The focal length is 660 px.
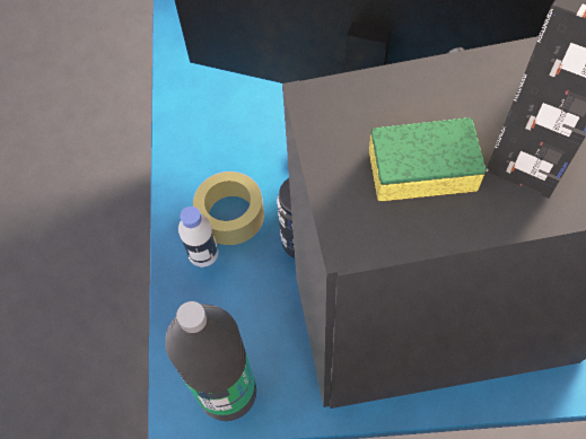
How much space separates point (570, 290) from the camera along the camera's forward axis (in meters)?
0.686

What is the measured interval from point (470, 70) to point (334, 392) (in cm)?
44.4

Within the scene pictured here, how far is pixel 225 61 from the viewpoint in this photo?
3.581 feet

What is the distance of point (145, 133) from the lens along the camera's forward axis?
2.190 metres

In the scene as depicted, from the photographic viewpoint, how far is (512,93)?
2.082 ft

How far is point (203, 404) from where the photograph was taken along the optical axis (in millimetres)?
876

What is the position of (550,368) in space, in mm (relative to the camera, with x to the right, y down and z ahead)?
(369, 215, 967)

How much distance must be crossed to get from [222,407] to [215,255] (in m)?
0.272

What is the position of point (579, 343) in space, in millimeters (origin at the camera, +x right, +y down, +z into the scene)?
(370, 161, 874)

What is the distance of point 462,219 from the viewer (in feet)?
1.873

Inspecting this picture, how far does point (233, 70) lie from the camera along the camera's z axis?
1.105m

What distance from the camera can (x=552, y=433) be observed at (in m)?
1.677

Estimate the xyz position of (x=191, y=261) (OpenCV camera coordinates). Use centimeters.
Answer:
(-16.5, 6.8, 106.6)

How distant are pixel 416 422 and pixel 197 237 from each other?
41.4cm

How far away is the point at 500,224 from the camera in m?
0.567

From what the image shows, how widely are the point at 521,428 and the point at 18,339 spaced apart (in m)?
1.384

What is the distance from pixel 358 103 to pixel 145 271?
4.661 feet

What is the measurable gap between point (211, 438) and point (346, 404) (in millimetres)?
199
